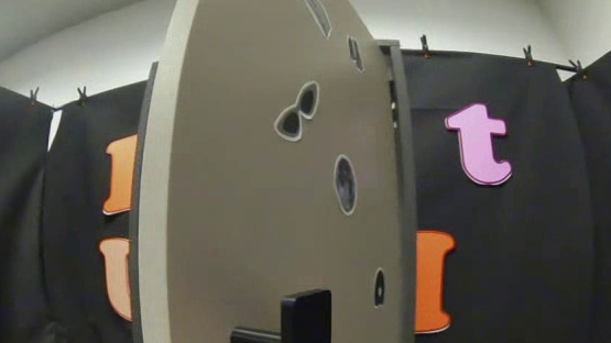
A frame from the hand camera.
Distance from camera: which is greater, the surface at [504, 292] or the surface at [126, 29]? Format: JSON
Answer: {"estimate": "surface at [126, 29]"}
how far is the surface at [34, 273] from the surface at [504, 292] in real life
[m] Format: JSON
Answer: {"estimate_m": 1.370}
So how far away from us is the surface at [477, 244] in this picture? [m] Format: JSON
Answer: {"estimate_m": 0.820}
How far does the camera sit from the surface at [34, 273]? [m] Format: JSON
Answer: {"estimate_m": 0.863}
i need the depth for the surface at [396, 64]
[m] Format: JSON
Answer: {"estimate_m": 0.462}
